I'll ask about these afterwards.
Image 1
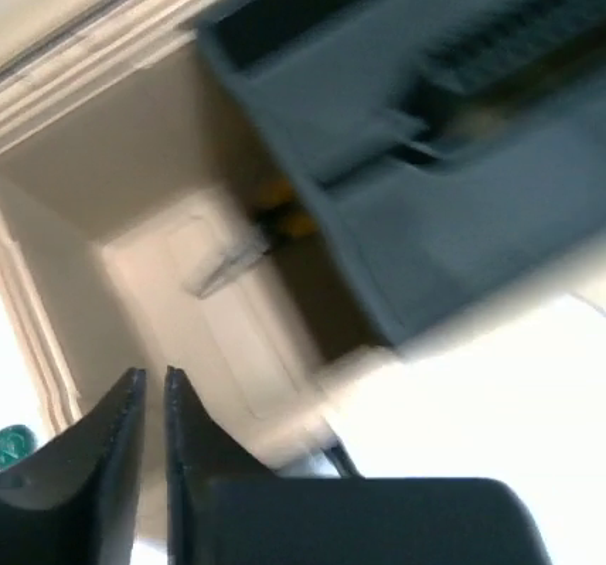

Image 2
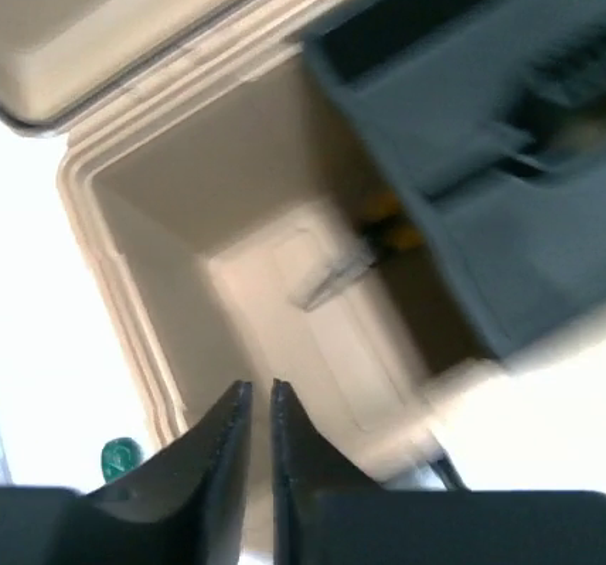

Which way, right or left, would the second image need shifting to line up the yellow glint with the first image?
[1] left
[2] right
1
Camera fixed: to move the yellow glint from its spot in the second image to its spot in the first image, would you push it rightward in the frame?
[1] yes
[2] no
2
